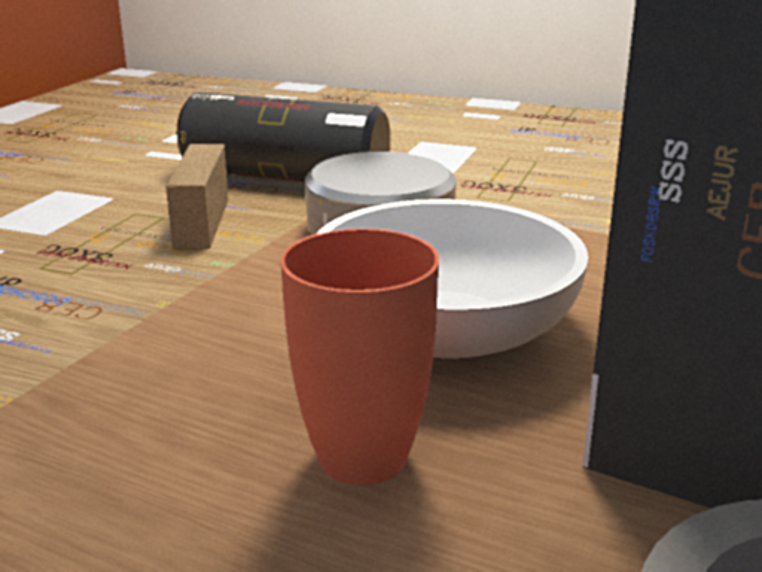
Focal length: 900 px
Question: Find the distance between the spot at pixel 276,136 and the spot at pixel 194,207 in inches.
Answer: 3.9 inches.

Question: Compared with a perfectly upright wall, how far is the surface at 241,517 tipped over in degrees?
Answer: 90°.

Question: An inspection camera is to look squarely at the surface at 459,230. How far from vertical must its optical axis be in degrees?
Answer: 71°.

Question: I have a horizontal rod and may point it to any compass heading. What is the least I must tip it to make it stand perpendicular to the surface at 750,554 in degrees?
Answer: 0°.

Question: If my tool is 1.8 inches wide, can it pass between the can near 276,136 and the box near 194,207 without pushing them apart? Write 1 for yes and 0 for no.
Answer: 0

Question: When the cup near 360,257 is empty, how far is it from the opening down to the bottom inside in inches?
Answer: 2.9 inches.

